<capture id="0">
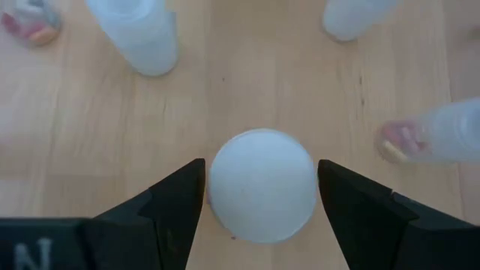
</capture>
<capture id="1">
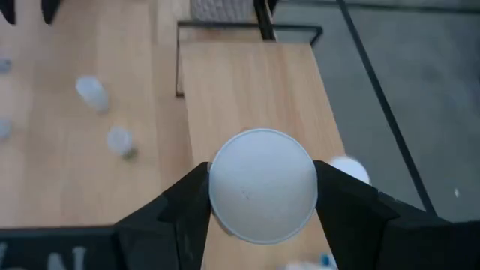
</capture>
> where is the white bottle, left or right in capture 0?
left
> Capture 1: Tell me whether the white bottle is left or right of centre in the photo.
left
